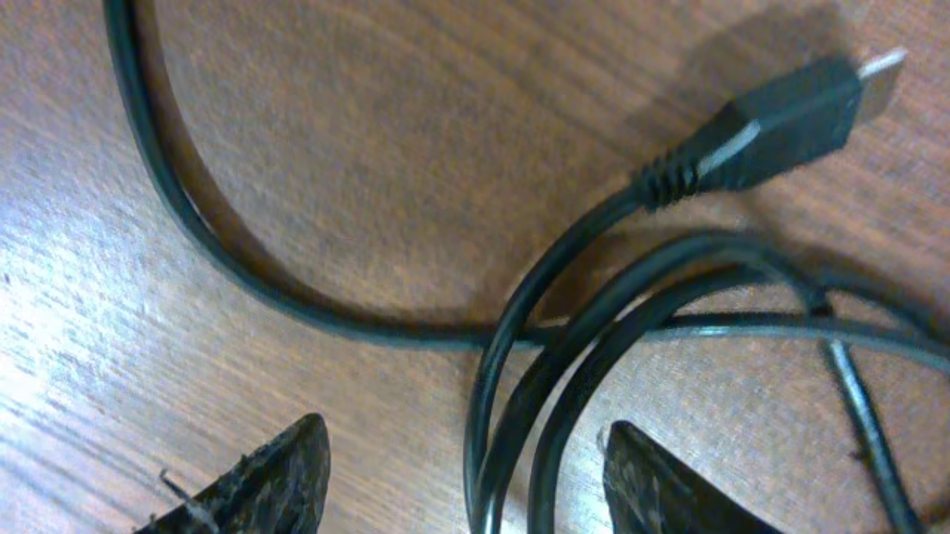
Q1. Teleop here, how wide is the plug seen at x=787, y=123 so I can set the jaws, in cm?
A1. Just about 1.9 cm.

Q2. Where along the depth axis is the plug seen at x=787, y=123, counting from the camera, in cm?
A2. I'd estimate 9.6 cm.

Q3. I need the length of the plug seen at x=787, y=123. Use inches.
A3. That's around 2.5 in.

